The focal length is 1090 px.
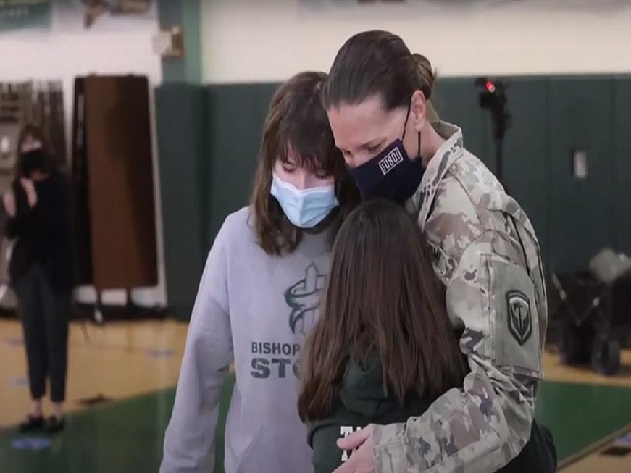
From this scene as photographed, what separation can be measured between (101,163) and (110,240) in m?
0.66

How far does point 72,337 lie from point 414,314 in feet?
23.9

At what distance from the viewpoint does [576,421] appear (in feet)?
19.1

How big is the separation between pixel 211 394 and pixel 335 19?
7057 millimetres

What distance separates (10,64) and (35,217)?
5.07m

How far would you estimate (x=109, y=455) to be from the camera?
5.30m

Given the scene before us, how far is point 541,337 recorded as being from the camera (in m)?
1.72

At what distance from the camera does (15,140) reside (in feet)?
30.7

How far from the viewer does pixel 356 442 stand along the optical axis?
5.46 ft

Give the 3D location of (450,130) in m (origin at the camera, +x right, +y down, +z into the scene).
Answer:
(0.23, -0.18, 1.87)

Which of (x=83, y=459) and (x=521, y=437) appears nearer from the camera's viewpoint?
(x=521, y=437)

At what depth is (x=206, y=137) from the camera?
9.32 metres

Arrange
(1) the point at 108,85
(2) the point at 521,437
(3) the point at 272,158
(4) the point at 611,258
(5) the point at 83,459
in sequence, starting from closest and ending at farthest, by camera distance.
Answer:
(2) the point at 521,437 → (3) the point at 272,158 → (5) the point at 83,459 → (4) the point at 611,258 → (1) the point at 108,85

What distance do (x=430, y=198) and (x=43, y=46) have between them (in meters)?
8.95

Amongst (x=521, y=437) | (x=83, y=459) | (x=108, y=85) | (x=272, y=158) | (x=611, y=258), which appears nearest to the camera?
(x=521, y=437)

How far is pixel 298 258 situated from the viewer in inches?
84.3

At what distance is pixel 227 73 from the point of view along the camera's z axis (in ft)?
31.0

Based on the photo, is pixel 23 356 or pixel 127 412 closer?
pixel 127 412

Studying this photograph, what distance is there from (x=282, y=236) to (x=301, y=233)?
0.13 ft

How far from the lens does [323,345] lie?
5.71 feet

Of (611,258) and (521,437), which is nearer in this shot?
(521,437)

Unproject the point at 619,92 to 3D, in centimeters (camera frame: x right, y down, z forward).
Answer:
(214, -102, 771)

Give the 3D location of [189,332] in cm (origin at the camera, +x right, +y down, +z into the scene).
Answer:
(-25, 19, 216)
